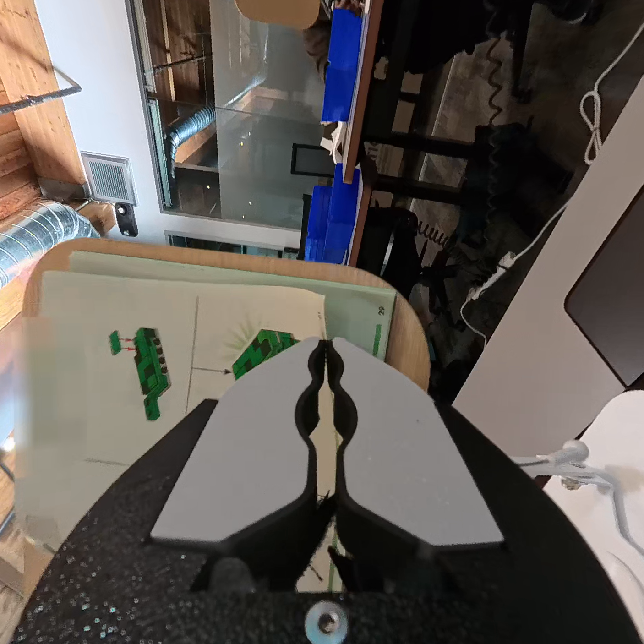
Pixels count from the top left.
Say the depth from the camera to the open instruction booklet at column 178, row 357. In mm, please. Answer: 179mm.
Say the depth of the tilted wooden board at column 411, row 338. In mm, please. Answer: 165mm.
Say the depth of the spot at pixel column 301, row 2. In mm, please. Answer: 1160mm.
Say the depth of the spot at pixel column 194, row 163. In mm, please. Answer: 3739mm.
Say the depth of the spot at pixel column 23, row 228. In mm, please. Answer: 2356mm.
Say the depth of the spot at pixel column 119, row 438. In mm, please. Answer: 188mm.
